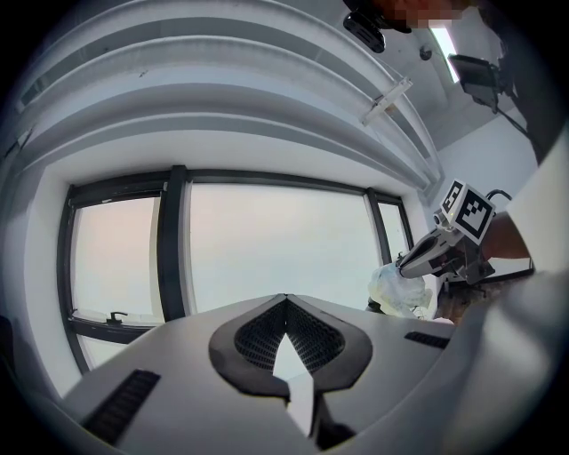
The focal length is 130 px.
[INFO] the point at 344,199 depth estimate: 1.164 m
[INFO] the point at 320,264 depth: 0.889 m
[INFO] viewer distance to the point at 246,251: 0.727 m
